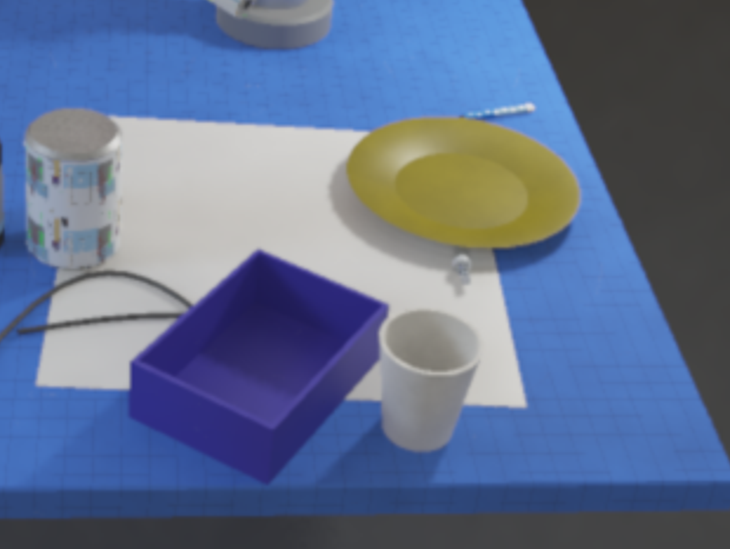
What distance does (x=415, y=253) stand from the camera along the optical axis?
1.254m

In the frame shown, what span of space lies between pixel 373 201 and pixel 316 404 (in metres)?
0.283

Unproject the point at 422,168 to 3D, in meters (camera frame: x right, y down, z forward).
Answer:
(0.052, -0.096, 1.353)

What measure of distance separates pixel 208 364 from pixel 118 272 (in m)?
0.127

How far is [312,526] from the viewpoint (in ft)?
6.159

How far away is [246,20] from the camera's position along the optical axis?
149.2 centimetres

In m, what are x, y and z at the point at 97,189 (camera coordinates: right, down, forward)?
(-0.205, -0.065, 1.145)

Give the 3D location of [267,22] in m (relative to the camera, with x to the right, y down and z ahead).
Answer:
(-0.098, -0.252, 1.488)

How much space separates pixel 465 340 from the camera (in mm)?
1061

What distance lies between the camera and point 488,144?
4.547 ft

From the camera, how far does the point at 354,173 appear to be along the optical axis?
4.310 ft

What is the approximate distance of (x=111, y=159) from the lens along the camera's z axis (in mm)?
1140

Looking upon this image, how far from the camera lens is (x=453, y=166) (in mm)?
1362

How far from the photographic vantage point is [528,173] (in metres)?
1.358
